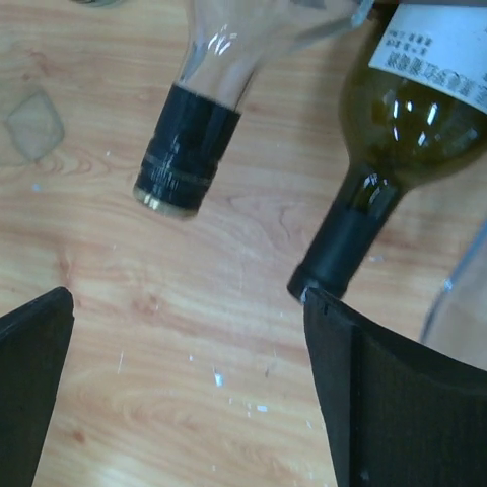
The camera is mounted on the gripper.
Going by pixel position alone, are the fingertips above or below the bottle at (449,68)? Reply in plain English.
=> The fingertips appear below the bottle at (449,68) in the image.
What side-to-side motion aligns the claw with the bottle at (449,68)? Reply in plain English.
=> Approximately 10.0 centimeters to the right.
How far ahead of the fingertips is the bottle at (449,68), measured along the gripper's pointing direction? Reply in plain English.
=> 7.7 centimeters.
